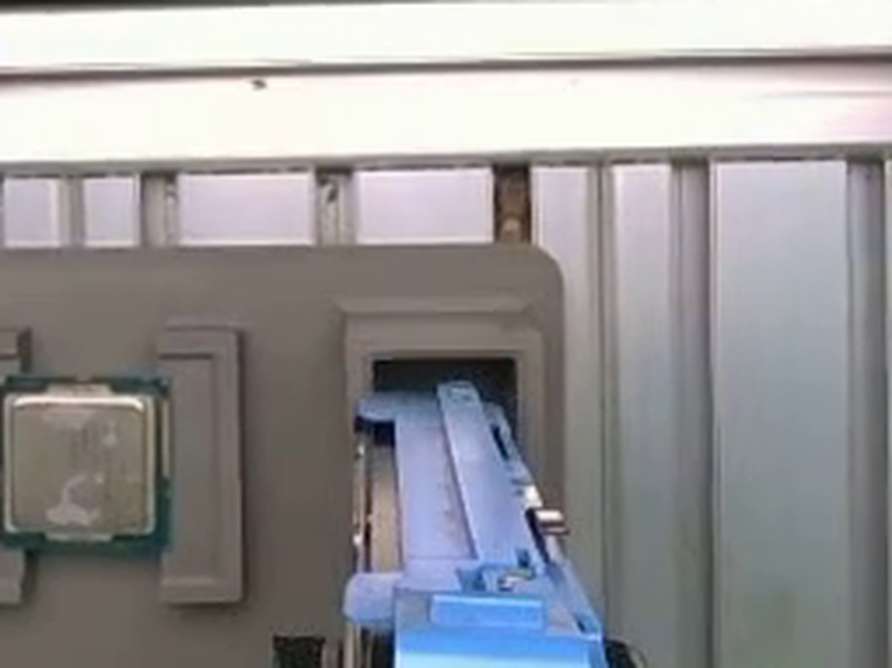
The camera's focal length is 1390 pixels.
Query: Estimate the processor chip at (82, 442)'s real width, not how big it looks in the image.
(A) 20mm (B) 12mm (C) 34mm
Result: (C)
